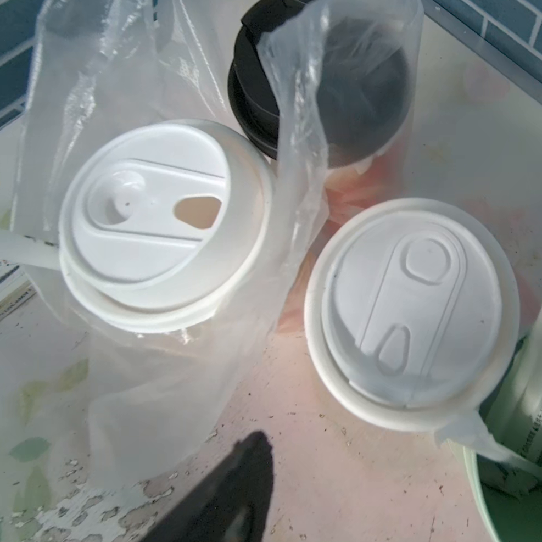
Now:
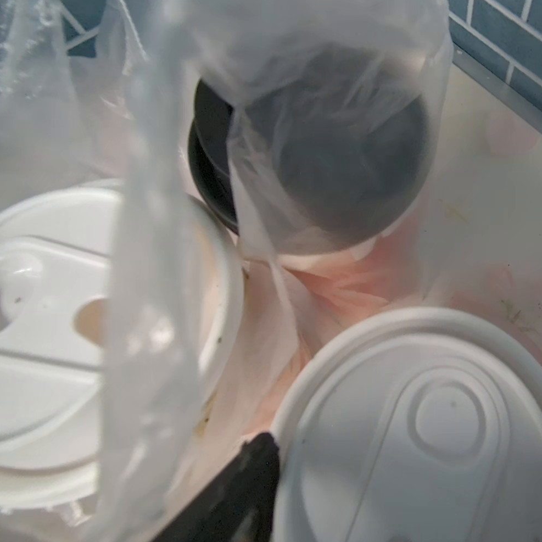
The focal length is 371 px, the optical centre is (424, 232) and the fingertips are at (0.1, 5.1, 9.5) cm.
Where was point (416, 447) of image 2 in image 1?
[406, 275]
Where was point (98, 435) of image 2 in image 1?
[206, 276]
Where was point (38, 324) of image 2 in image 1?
[149, 214]
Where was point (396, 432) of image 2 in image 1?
[393, 268]
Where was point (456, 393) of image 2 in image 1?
[431, 244]
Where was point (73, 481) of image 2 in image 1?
[186, 312]
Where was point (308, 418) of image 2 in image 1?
[336, 263]
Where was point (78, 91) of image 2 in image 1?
[157, 53]
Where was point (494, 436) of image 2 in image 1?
[456, 267]
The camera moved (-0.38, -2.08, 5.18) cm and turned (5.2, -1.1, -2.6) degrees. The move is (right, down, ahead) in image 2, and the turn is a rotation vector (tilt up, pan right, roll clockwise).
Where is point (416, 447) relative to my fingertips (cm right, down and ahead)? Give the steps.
In image 1: (406, 275)
Lens distortion: small
With the camera's turn undone = (406, 275) rotated by (-5.2, 1.1, 2.6) degrees = (410, 309)
Disparity in y = 309 - 447 = -138 px
Pixels from centre = 309 - 232 = 77 px
Depth = (focal length × move down - pixels from centre × move ahead) / disparity = (371 × (-2.08) - 77 × 5.18) / (-138) = (-771.68 - 398.86) / (-138) = -1170.54 / (-138) = 8.5 cm
Right of the camera ≈ -0.2 cm
Down from the camera ≈ 4.6 cm
Offset = (right, down, depth) - fingertips = (-0.2, 4.6, 8.5) - (0.1, 5.1, 9.5) = (-0.3, -0.5, -1.0) cm
Between the fingers? yes
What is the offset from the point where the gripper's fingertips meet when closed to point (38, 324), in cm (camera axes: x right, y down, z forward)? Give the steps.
In image 1: (149, 214)
Lens distortion: small
With the camera's turn undone = (149, 214) rotated by (-5.2, 1.1, 2.6) degrees = (161, 236)
Disparity in x = 161 - 38 = 123 px
Pixels from centre = 161 - 424 = -263 px
Depth = (focal length × move right - pixels from centre × move ahead) / disparity = (371 × (-0.38) - (-263) × 5.18) / 123 = (-140.98 - (-1362.34)) / 123 = 1221.36 / 123 = 9.9 cm
Right of the camera ≈ -10.4 cm
Down from the camera ≈ 2.3 cm
Offset = (right, down, depth) - fingertips = (-10.4, 2.3, 9.9) - (0.1, 5.1, 9.5) = (-10.5, -2.8, 0.4) cm
Between the fingers? no
